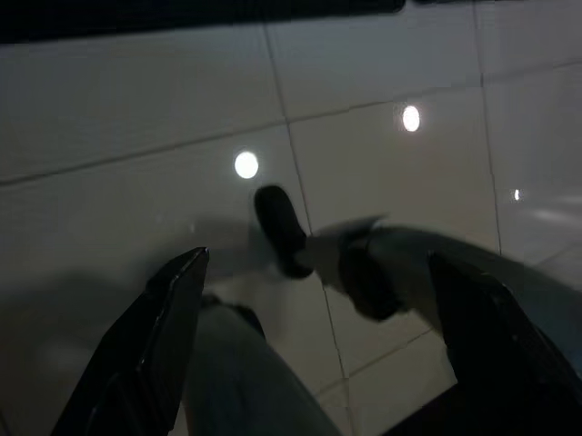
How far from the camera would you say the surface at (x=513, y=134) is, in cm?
90.9 centimeters
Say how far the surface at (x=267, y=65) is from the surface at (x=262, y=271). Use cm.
35.1 centimeters
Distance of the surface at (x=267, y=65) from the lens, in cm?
62.9 centimeters
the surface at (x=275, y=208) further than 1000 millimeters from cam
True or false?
false
